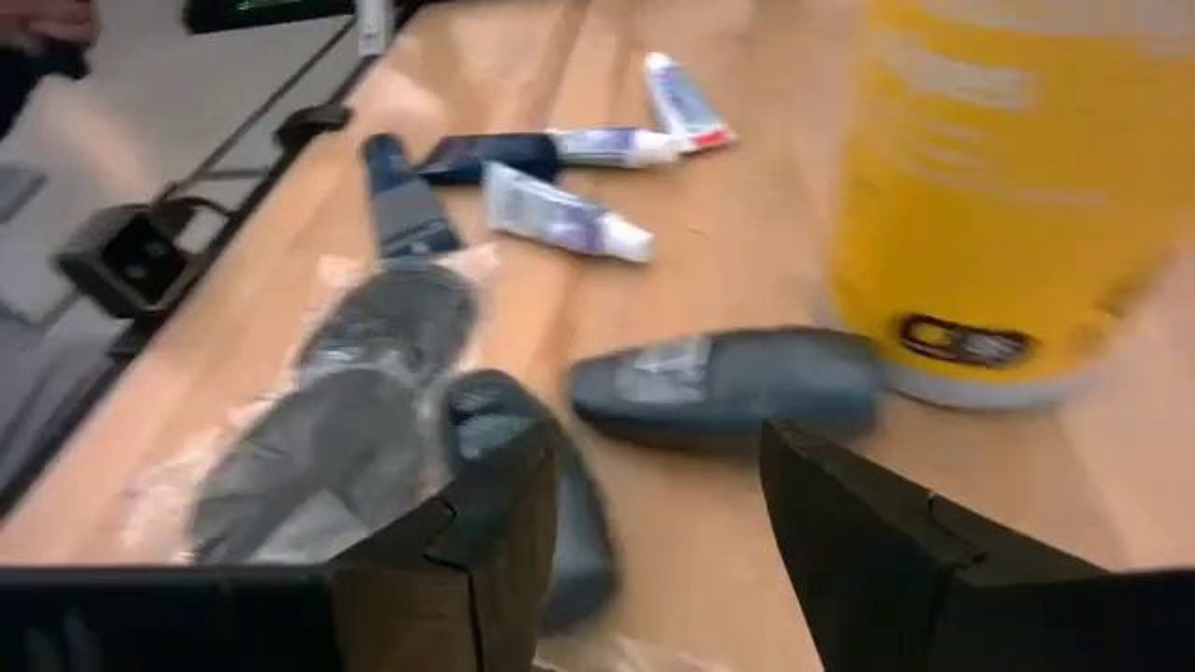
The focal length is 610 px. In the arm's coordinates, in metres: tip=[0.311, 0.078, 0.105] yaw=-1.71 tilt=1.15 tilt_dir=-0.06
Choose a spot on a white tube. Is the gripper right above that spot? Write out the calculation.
White tube: pixel (542, 213)
Going straight down, the gripper lands at: (695, 646)
Error right in the image: about -0.057 m
Error up in the image: about 0.208 m
Image right, in the arm's axes = (cos(yaw), sin(yaw)) = (cos(-1.71), sin(-1.71)) = (-0.139, -0.990)
Image up, in the arm's axes = (-sin(yaw), cos(yaw)) = (0.990, -0.139)
Move = error right * image right + error up * image up = -0.057 * (-0.139, -0.990) + 0.208 * (0.990, -0.139) = (0.214, 0.028) m
Goal = tip + move = (0.311, 0.078) + (0.214, 0.028) = (0.525, 0.106) m
Length of the move = sqrt(0.214^2 + 0.028^2) = 0.216 m
Lined up (within 0.02 m)? 0.216 >= 0.02, so no
